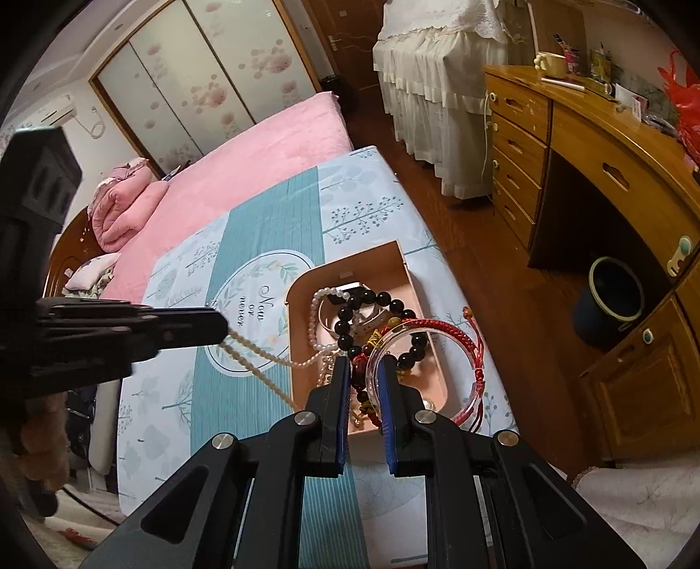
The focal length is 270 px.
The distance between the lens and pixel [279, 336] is 12.7 inches.
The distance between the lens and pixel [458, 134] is 36.2 inches.
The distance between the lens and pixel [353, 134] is 83.8 inches.
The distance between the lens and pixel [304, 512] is 7.8 inches.
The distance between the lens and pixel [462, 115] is 33.2 inches.
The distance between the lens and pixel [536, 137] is 22.1 inches.
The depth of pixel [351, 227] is 15.2 inches.
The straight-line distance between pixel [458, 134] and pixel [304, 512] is 49.1 inches.
